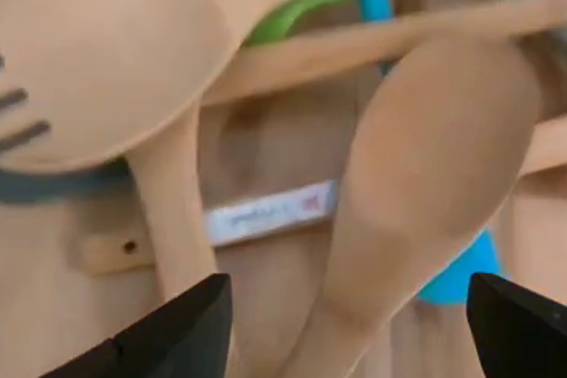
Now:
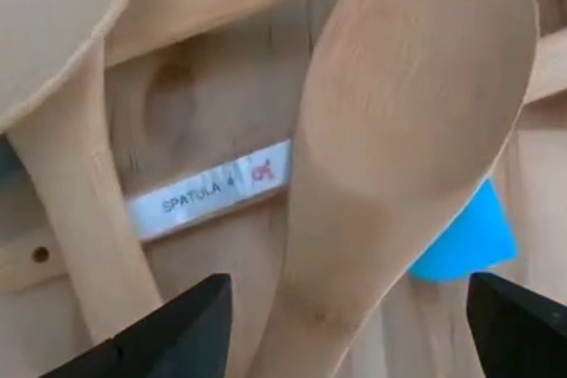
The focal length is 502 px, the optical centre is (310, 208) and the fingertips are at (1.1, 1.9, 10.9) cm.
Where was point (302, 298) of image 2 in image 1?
[336, 304]
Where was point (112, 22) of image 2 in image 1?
[218, 76]
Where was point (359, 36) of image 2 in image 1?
[398, 109]
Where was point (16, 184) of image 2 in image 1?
[117, 191]
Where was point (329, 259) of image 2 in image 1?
[359, 276]
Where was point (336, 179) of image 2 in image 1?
[371, 214]
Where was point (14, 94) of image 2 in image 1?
[143, 124]
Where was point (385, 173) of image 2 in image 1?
[409, 213]
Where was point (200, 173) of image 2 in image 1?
[261, 199]
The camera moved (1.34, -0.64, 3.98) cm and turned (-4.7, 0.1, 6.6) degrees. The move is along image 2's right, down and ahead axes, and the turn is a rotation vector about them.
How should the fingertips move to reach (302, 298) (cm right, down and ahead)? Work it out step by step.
Match in image 1: (336, 304)
Lens distortion: small
With the camera's turn undone = (336, 304) rotated by (4.7, -0.1, -6.6) degrees = (343, 258)
Shift in x = 343 − 302 = 41 px
Pixels from centre = 343 − 310 = 33 px
Depth = (focal length × move right − pixels from centre × move ahead) ÷ shift = (502 × 1.34 − 33 × 3.98) ÷ 41 = (672.68 − 131.34) ÷ 41 = 541.34 ÷ 41 = 13.2 cm
Right of the camera = (x − centre x) × depth ÷ focal length = (302 − 310) × 13.2 ÷ 502 = -0.2 cm
Down from the camera = (y − centre y) × depth ÷ focal length = (298 − 208) × 13.2 ÷ 502 = 2.4 cm
Offset = (right, down, depth) − fingertips = (-0.2, 2.4, 13.2) − (1.1, 1.9, 10.9) = (-1.3, 0.5, 2.3) cm
Between the fingers? no
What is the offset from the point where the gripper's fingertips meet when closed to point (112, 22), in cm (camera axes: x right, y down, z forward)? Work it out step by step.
Match in image 1: (218, 76)
Lens distortion: small
With the camera's turn undone = (218, 76) rotated by (4.7, -0.1, -6.6) degrees = (197, 43)
Shift in x = 197 − 112 = 85 px
Pixels from centre = 197 − 310 = -113 px
Depth = (focal length × move right − pixels from centre × move ahead) ÷ shift = (502 × 1.34 − (-113) × 3.98) ÷ 85 = (672.68 − (-449.74)) ÷ 85 = 1122.42 ÷ 85 = 13.2 cm
Right of the camera = (x − centre x) × depth ÷ focal length = (112 − 310) × 13.2 ÷ 502 = -5.2 cm
Down from the camera = (y − centre y) × depth ÷ focal length = (22 − 208) × 13.2 ÷ 502 = -4.9 cm
Offset = (right, down, depth) − fingertips = (-5.2, -4.9, 13.2) − (1.1, 1.9, 10.9) = (-6.3, -6.8, 2.3) cm
Between the fingers? no
